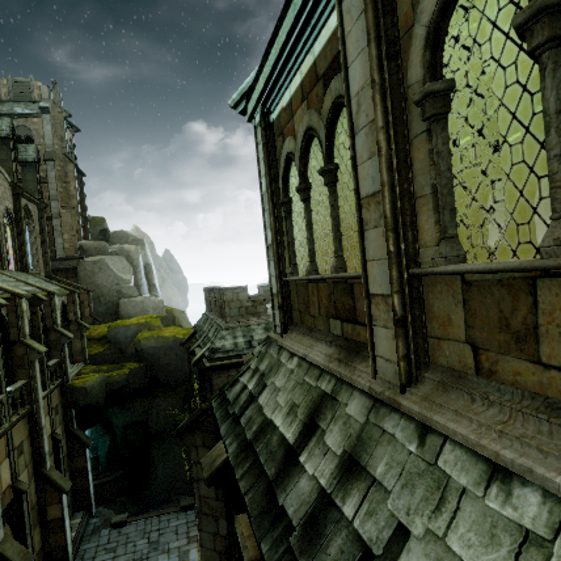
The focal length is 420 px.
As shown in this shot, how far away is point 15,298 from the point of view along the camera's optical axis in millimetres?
20416

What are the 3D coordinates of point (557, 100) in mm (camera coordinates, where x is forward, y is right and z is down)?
(1987, 1361, -882)

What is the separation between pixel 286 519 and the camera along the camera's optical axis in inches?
147

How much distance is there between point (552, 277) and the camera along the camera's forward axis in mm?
2085

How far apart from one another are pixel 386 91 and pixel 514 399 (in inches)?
96.4

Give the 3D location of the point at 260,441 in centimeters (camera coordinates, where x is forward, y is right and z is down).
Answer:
(527, -24, 202)

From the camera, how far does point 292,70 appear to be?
18.2 ft

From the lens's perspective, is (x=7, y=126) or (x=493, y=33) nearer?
(x=493, y=33)

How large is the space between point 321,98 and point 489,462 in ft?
13.4

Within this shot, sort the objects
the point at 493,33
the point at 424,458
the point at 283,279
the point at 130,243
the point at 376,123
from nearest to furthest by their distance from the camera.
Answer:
the point at 424,458
the point at 376,123
the point at 283,279
the point at 493,33
the point at 130,243

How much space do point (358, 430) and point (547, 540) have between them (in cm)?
186

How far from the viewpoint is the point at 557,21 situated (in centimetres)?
194

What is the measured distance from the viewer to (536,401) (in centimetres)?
224

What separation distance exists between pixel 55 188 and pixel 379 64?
43.1m

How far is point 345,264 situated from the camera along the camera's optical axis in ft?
15.8

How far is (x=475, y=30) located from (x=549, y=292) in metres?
1.92

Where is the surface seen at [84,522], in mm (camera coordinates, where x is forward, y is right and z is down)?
(25552, -11570, 14395)

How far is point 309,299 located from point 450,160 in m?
3.38

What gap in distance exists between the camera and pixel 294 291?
6715 millimetres

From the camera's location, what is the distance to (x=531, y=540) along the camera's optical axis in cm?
188

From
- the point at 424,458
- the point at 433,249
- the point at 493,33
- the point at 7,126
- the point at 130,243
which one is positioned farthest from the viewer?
the point at 130,243

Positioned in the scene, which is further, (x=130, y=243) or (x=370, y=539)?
(x=130, y=243)

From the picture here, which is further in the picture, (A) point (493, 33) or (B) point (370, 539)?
(A) point (493, 33)
